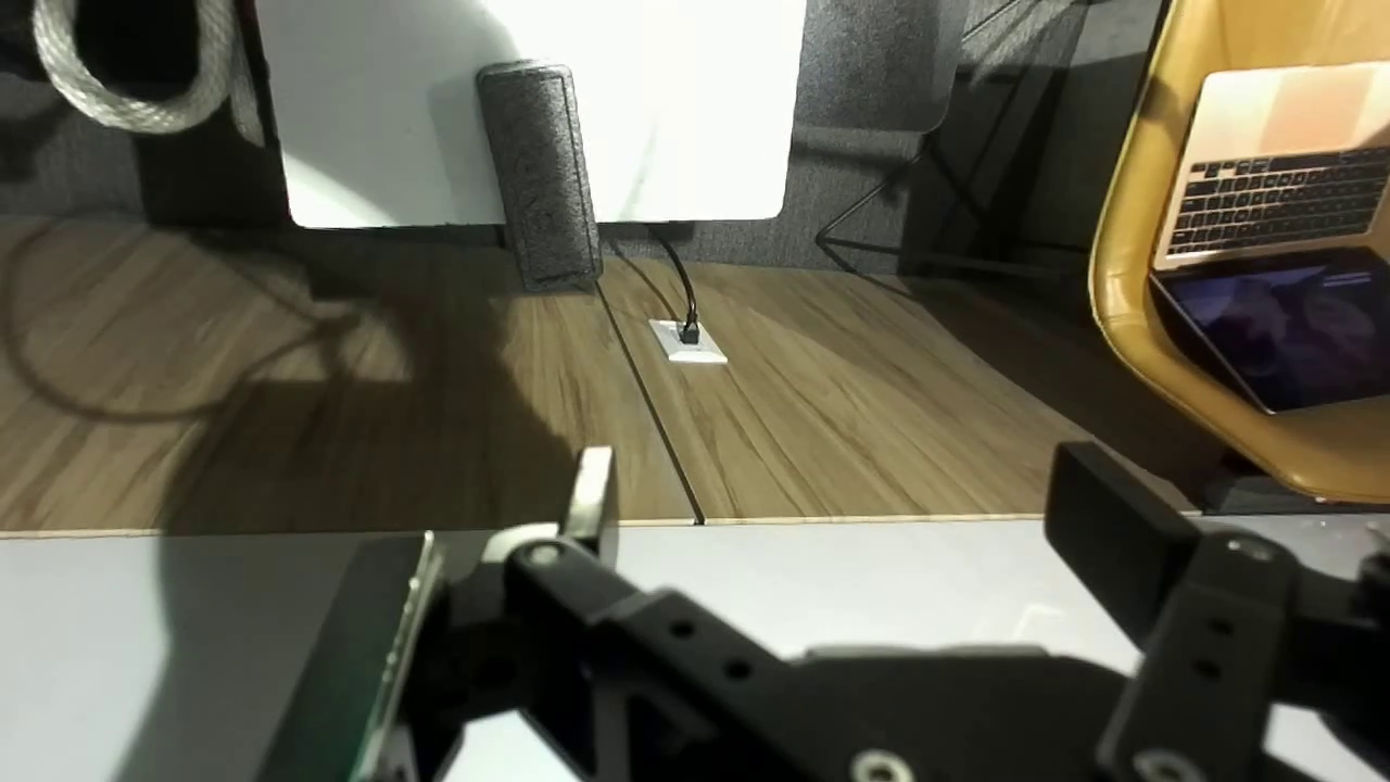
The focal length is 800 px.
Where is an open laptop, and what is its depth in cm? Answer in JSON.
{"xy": [1281, 206], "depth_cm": 77.2}
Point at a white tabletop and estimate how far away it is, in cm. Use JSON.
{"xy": [706, 118], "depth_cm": 47.9}
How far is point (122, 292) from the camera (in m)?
1.019
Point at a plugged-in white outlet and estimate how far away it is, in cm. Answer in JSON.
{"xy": [695, 348], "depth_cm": 114.5}
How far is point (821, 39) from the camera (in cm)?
53.4
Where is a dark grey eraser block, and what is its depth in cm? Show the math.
Location: (540, 174)
Opposite edges: (520, 60), (558, 289)
Size in the image = sqrt((558 - 520)^2 + (289 - 60)^2) = 232 px
Real size ≈ 12.9 cm
Distance from the camera = focal length * real size / size in the image = 800 * 12.9 / 232 = 44.5 cm
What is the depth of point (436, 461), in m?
0.767
